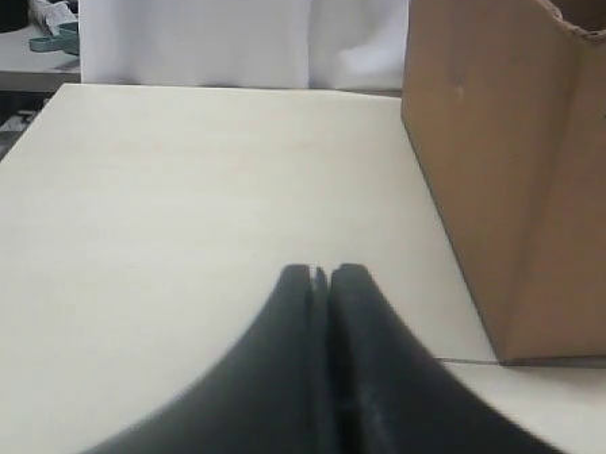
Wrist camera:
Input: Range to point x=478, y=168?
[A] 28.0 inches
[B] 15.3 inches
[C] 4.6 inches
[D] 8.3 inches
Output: B
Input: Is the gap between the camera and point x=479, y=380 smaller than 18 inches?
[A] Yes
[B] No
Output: A
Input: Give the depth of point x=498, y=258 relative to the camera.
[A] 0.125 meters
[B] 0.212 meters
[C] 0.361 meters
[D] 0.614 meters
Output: C
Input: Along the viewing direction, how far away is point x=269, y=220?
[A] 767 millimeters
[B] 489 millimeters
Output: B
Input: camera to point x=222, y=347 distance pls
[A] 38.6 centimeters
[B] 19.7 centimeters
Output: A
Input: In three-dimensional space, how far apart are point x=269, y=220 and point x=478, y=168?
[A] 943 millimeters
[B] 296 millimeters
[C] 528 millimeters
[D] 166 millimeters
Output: D
